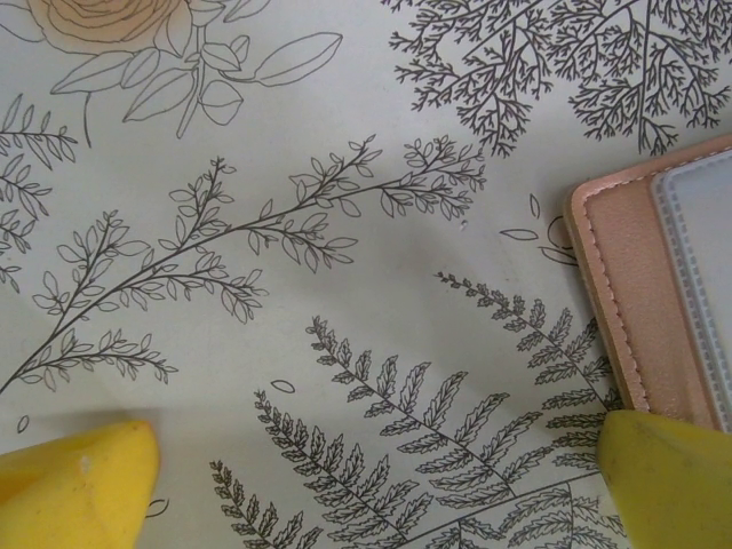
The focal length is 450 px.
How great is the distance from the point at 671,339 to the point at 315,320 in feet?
0.24

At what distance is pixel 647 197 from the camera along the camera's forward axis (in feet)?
0.29

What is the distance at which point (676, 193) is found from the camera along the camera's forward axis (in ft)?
0.29

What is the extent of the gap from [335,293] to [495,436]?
46mm

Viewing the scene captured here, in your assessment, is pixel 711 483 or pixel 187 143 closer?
pixel 711 483

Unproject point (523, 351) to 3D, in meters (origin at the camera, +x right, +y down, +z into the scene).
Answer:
(0.032, 0.016, 0.094)

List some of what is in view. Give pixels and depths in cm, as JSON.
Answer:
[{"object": "floral tablecloth", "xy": [344, 287], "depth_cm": 9.5}]

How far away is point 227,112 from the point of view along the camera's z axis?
9.6 cm

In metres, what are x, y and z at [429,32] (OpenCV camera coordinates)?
(0.013, -0.052, 0.095)

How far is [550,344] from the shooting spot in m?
0.09

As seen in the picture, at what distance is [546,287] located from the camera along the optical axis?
0.308 ft

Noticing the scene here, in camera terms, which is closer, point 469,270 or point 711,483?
point 711,483

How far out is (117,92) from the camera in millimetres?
97

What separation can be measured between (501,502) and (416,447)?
2.1 cm

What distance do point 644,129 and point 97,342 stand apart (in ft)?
0.41

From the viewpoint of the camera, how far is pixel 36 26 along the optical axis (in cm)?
9.7

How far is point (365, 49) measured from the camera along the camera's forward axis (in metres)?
0.10
